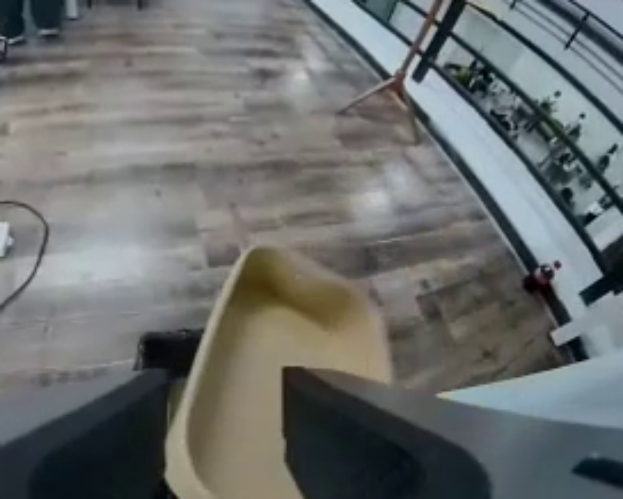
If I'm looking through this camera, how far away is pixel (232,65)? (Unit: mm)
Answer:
1389
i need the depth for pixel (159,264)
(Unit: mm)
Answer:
787
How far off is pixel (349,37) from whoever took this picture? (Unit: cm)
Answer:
188.2
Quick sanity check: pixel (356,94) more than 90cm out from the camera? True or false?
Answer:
True.
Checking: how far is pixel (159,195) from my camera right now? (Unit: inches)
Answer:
35.1
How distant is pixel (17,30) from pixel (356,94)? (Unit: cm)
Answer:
161.6
